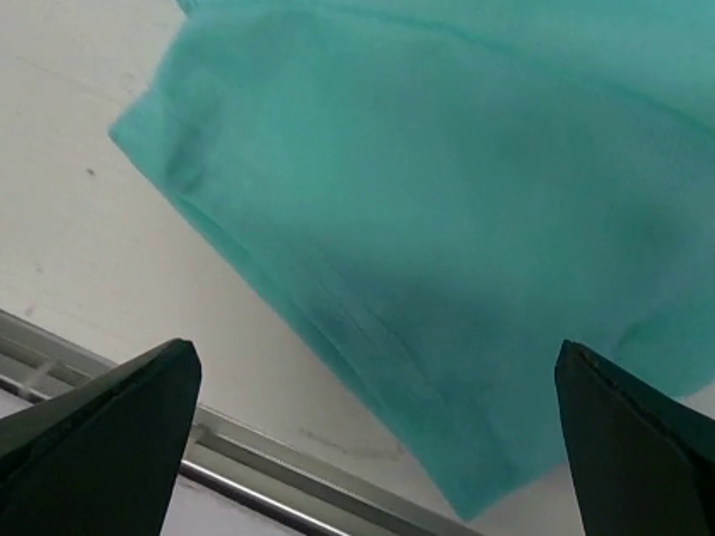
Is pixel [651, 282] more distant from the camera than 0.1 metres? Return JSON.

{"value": true}

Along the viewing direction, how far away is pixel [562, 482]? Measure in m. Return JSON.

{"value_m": 0.202}

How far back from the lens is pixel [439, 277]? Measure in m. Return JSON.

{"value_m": 0.187}

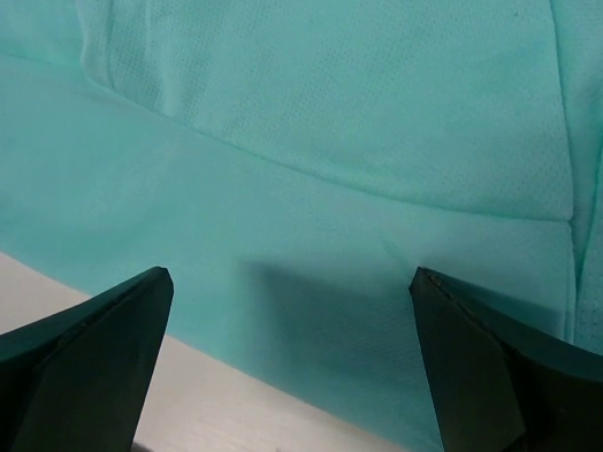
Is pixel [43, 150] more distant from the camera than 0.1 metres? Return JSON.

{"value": true}

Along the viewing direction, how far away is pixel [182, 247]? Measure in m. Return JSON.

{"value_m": 0.209}

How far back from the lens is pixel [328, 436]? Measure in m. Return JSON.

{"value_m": 0.192}

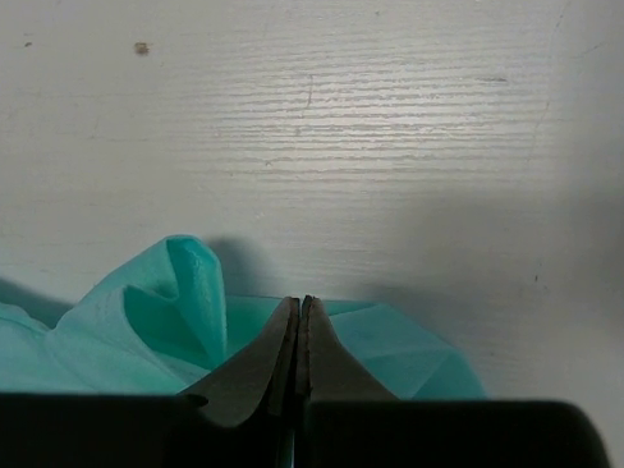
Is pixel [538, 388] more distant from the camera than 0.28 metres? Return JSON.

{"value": false}

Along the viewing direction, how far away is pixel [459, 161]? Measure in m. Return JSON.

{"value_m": 0.192}

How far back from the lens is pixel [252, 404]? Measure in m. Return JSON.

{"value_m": 0.072}

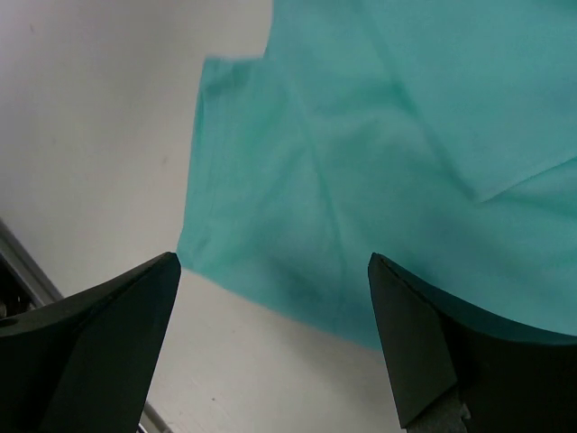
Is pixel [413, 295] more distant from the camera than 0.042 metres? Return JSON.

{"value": true}

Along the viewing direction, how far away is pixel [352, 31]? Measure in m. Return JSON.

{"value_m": 0.203}

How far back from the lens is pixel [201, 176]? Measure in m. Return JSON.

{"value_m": 0.266}

